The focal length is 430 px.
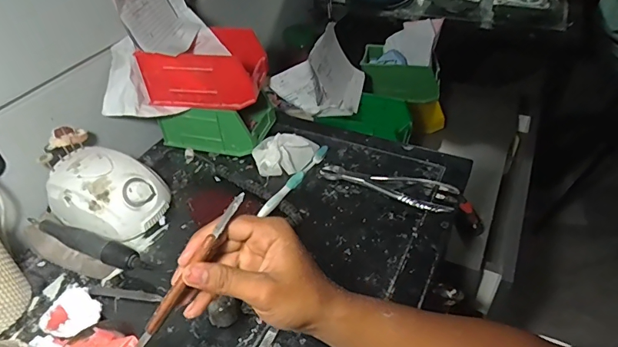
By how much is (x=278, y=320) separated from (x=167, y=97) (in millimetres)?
420

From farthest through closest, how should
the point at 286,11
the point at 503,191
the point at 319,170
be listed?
the point at 286,11
the point at 503,191
the point at 319,170

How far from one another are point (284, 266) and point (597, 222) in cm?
138.6

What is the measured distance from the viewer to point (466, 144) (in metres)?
0.934

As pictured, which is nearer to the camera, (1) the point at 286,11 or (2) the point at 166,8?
(2) the point at 166,8

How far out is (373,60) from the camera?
0.923 m

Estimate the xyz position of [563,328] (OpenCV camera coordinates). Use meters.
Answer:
(0.723, 0.441, 1.223)

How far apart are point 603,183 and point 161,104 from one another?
51.67 inches

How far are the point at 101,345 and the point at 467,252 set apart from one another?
564 mm

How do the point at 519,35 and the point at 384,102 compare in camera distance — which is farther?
the point at 519,35

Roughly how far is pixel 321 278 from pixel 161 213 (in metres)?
0.302

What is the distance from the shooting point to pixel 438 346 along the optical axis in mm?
378

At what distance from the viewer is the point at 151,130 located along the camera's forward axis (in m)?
0.699

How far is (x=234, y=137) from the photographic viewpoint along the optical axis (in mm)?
663

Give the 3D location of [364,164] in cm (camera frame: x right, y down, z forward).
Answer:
(8.5, -1.3, 65.3)

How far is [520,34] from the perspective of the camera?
96.5 centimetres

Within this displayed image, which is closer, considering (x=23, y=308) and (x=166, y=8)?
(x=23, y=308)

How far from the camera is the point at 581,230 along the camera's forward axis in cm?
136.7

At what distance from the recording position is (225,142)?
0.674 meters

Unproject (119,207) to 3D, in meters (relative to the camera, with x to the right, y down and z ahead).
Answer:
(-0.239, 0.043, 0.541)

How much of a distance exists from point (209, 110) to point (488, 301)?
1.913 ft

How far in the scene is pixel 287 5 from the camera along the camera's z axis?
1.029 metres

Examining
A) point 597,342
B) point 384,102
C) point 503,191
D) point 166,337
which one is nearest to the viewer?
point 166,337
